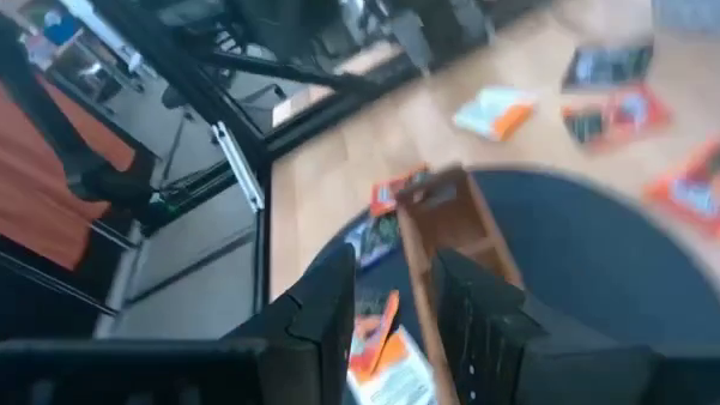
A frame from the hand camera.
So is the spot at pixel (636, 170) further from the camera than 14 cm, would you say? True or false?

True

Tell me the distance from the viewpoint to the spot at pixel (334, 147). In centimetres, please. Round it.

60 cm

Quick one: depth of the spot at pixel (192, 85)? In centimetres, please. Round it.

57 cm

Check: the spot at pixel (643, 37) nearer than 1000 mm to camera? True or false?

True

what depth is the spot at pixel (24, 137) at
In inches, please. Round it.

88 in

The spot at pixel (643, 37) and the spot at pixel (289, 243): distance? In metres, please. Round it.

0.48 m

